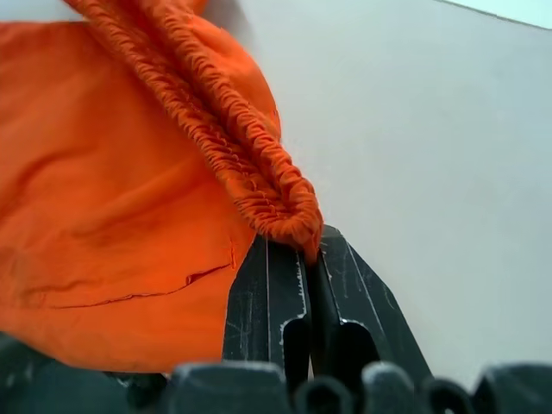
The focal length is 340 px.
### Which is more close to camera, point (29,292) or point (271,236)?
Point (271,236).

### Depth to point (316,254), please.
About 69 mm.

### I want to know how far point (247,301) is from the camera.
About 61 mm.

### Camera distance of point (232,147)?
About 78 mm.

